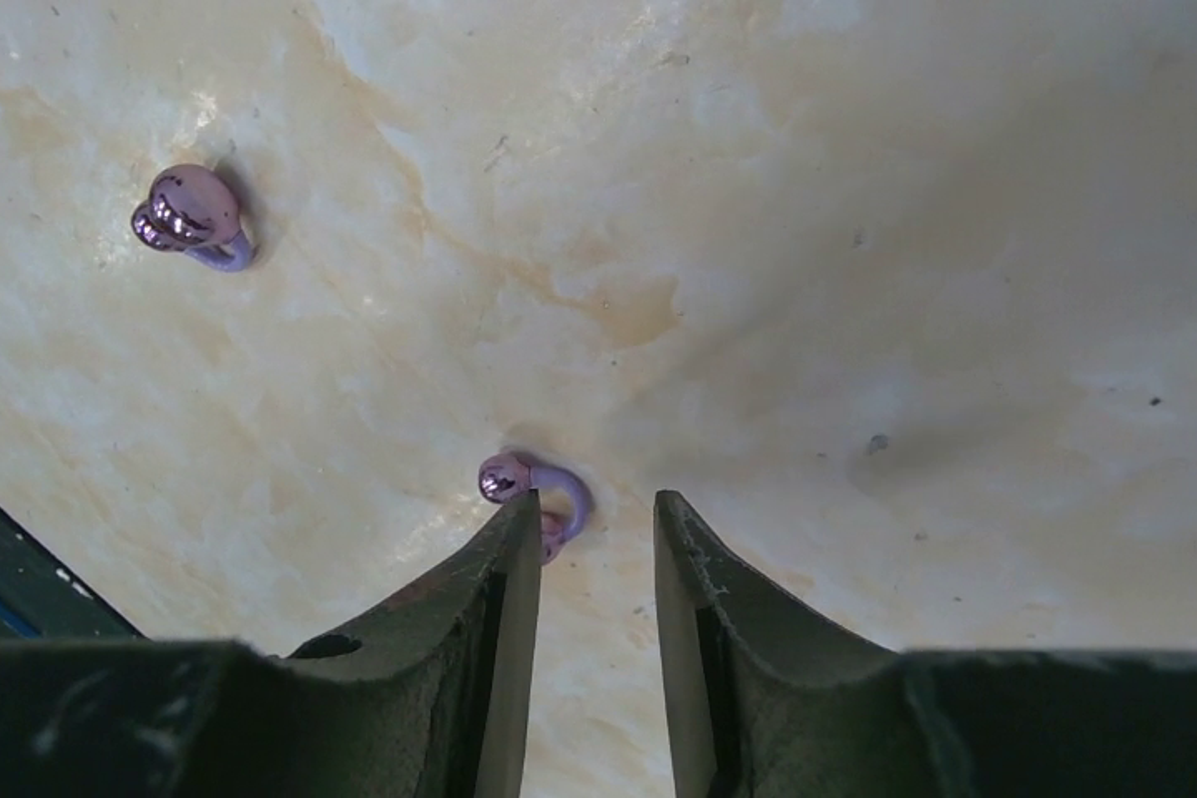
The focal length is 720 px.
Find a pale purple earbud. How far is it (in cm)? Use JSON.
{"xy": [188, 215], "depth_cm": 16.1}
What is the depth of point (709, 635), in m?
0.08
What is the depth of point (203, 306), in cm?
19.2
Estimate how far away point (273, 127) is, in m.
0.16
